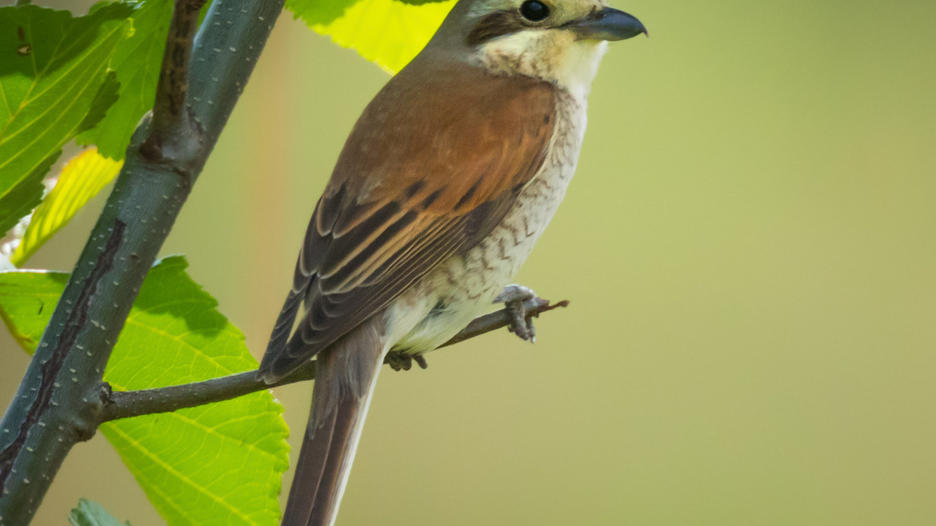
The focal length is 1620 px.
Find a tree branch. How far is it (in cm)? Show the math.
Pixel: (253, 381)
Edge pixels: (103, 413), (565, 303)
Size in pixels = √((565 - 103)² + (413 - 303)²) = 475 px
Actual size ≈ 11.6 cm
Depth = focal length × actual size / size in pixels = 1620 × 11.6 / 475 = 39.6 cm
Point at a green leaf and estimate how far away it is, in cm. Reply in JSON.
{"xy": [186, 443], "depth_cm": 44.4}
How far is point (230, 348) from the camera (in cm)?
45.3
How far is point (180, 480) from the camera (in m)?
0.446
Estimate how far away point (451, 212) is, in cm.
63.1
